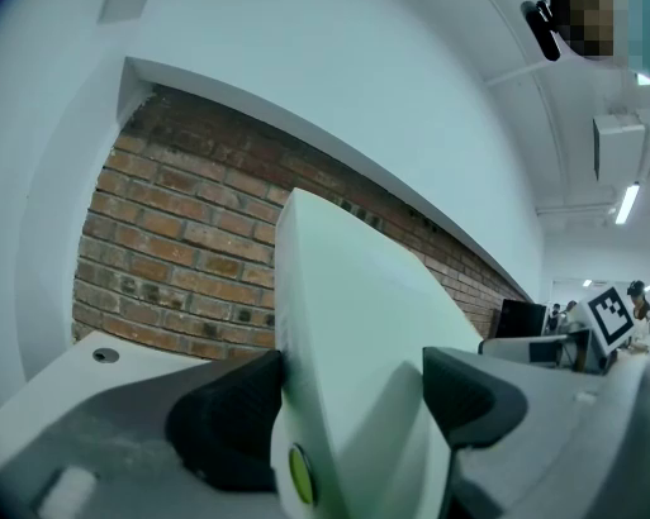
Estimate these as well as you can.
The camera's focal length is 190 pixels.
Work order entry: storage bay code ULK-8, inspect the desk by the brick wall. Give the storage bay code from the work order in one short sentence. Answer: The storage bay code is ULK-8.
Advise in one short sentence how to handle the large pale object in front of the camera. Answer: Hold it firmly by its two opposite sides and keep it steady so it doesn't tip or slip.
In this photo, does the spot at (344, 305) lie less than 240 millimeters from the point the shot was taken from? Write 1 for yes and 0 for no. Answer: 1
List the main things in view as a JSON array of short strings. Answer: ["pale white-green object", "black gripper fingers", "brick wall", "white wall", "white desk surface", "black-and-white square marker", "dark screen", "ceiling lights"]
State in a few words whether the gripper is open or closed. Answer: Partly open, around a pale object.
